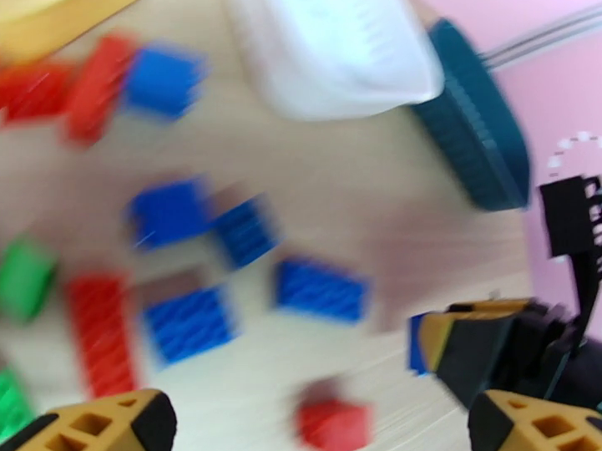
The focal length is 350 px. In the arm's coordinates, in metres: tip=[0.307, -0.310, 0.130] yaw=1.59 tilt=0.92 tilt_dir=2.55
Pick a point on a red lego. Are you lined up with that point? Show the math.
Red lego: at (94, 296)
Going straight down, the gripper lands at: (195, 366)
Gap right in the picture: about -0.060 m
Gap up in the picture: about 0.033 m
Picture right, in the arm's axes = (cos(yaw), sin(yaw)) = (cos(1.59), sin(1.59)) = (-0.019, 1.000)
Picture up, in the arm's axes = (-sin(yaw), cos(yaw)) = (-1.000, -0.019)
Move = gap right * picture right + gap up * picture up = -0.060 * (-0.019, 1.000) + 0.033 * (-1.000, -0.019) = (-0.032, -0.061) m
Target = tip + move = (0.307, -0.310) + (-0.032, -0.061) = (0.275, -0.371) m
Distance to move = sqrt((-0.032)^2 + (-0.061)^2) = 0.069 m
Lined up (within 0.02 m)? 0.069 >= 0.02, so no
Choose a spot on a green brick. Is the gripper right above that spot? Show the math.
Green brick: at (25, 261)
Going straight down, the gripper lands at: (195, 366)
Gap right in the picture: about -0.099 m
Gap up in the picture: about 0.044 m
Picture right, in the arm's axes = (cos(yaw), sin(yaw)) = (cos(1.59), sin(1.59)) = (-0.019, 1.000)
Picture up, in the arm's axes = (-sin(yaw), cos(yaw)) = (-1.000, -0.019)
Move = gap right * picture right + gap up * picture up = -0.099 * (-0.019, 1.000) + 0.044 * (-1.000, -0.019) = (-0.042, -0.100) m
Target = tip + move = (0.307, -0.310) + (-0.042, -0.100) = (0.265, -0.410) m
Distance to move = sqrt((-0.042)^2 + (-0.100)^2) = 0.108 m
Lined up (within 0.02 m)? 0.108 >= 0.02, so no
